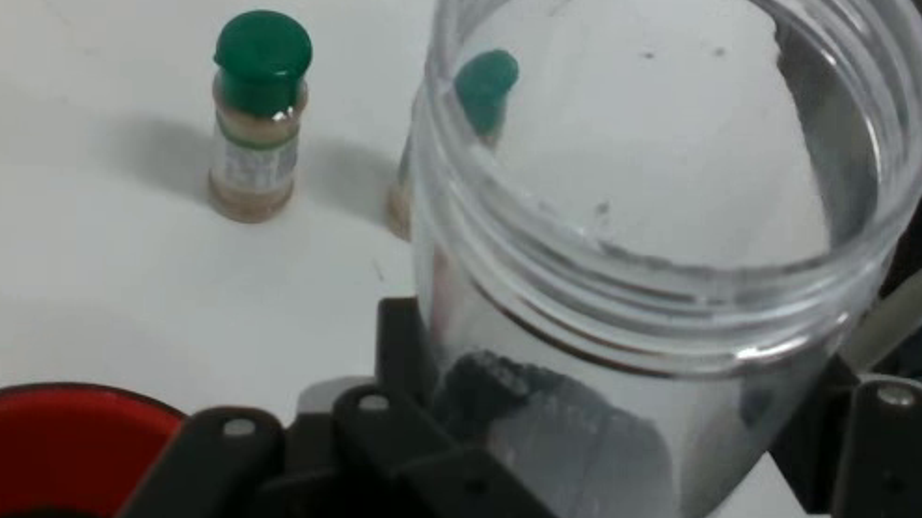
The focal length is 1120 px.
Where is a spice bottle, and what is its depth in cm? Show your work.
Position in the image: (265, 49)
Edge pixels: (216, 111), (299, 121)
Size in the image = √((299 - 216)² + (121 - 111)²) = 84 px
True size ≈ 3.3 cm
Distance = focal length × true size / size in the image = 1120 × 3.3 / 84 = 44.0 cm
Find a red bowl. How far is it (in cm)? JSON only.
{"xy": [13, 449], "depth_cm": 38.7}
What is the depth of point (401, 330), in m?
0.178
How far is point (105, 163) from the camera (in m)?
0.503
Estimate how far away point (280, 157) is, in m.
0.465
